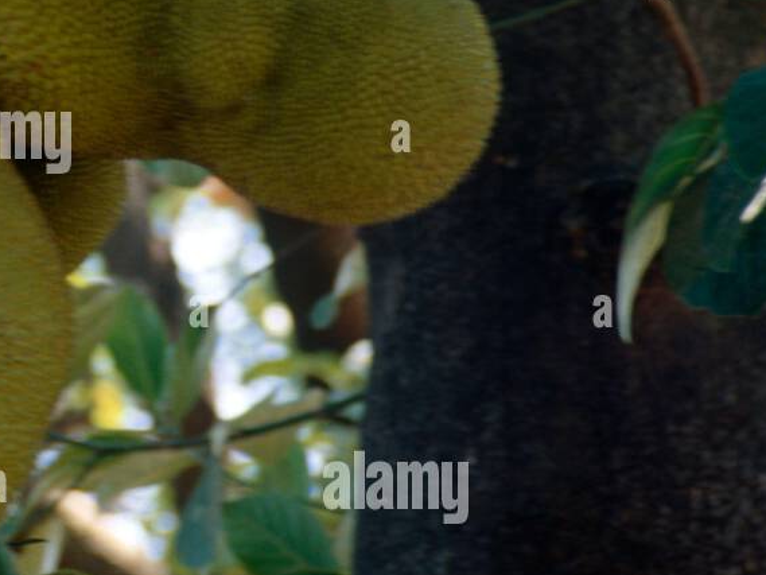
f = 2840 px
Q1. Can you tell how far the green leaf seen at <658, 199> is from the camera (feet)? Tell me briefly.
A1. The green leaf seen at <658, 199> sits 7.0 ft from the camera.

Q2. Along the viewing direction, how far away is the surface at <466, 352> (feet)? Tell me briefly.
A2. Along the camera's viewing axis, the surface at <466, 352> is 7.7 ft out.

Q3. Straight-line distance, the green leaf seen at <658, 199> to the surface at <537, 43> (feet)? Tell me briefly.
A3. Between the green leaf seen at <658, 199> and the surface at <537, 43>, the distance is 1.0 ft.

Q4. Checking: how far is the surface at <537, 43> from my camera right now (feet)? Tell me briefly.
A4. The distance from the camera to the surface at <537, 43> is 7.9 ft.

